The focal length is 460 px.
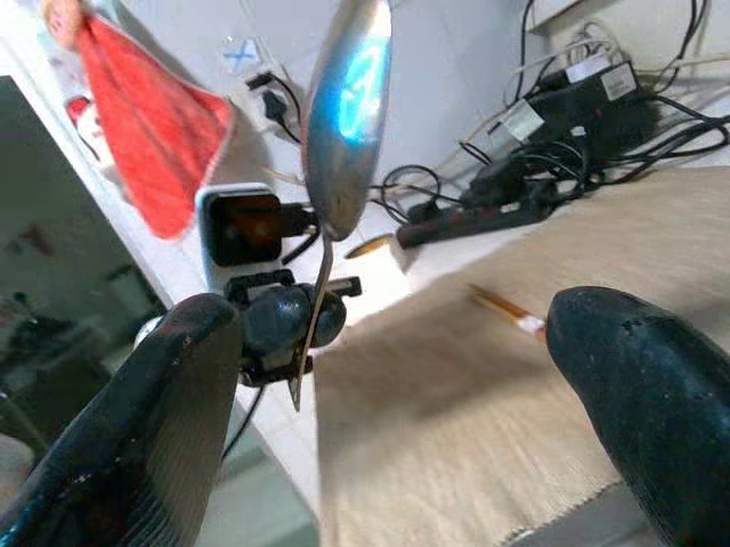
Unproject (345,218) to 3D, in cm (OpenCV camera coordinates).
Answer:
(-0.7, -1.6, 14.2)

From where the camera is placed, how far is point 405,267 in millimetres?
641

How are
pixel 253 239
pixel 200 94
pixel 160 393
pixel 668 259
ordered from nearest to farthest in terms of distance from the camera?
pixel 160 393, pixel 253 239, pixel 668 259, pixel 200 94

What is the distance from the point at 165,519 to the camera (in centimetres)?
6.3

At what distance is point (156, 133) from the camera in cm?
66.3

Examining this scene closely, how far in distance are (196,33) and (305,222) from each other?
571 millimetres

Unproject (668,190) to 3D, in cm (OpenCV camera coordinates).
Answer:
(29.0, -7.6, 43.6)

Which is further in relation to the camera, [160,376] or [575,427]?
[575,427]

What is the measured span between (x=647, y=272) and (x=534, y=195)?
237 millimetres

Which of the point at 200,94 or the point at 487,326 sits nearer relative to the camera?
the point at 487,326

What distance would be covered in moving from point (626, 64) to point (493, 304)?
0.399 metres

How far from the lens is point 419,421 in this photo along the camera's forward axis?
301 mm

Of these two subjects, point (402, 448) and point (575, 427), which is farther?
point (402, 448)

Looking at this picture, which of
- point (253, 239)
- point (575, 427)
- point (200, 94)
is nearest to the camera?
point (575, 427)

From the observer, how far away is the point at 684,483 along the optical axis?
63 mm

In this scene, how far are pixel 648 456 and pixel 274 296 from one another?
15.1 centimetres

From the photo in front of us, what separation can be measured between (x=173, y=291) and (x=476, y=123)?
0.619 m

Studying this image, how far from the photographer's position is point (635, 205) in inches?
17.41

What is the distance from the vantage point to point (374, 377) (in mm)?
386

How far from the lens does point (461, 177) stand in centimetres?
78.7

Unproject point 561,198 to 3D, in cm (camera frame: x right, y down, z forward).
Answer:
(23.3, -8.4, 54.3)

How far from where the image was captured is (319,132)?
127 mm

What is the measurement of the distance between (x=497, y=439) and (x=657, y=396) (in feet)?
0.656
